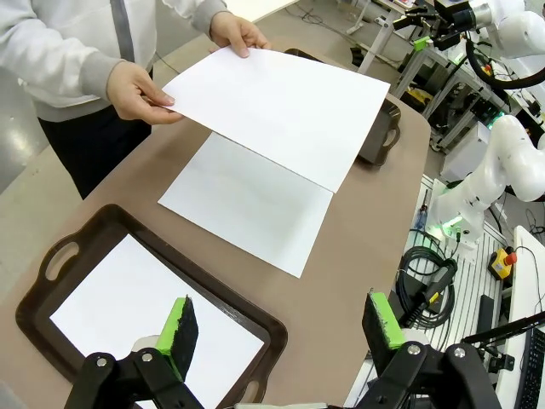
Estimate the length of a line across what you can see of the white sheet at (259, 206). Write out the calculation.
True size ≈ 29.5 cm
Endpoints: (185, 168), (316, 235)
Size in pixels = √((316 − 185)² + (235 − 168)²) = 147 px
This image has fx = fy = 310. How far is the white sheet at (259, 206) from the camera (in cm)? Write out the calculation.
Distance = focal length × true size / size in pixels = 310 × 29.5 / 147 = 62.2 cm
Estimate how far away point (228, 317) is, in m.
0.483
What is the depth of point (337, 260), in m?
0.593
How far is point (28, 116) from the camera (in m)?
1.585
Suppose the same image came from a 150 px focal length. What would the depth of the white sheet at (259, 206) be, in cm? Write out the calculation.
Distance = focal length × true size / size in pixels = 150 × 29.5 / 147 = 30.1 cm
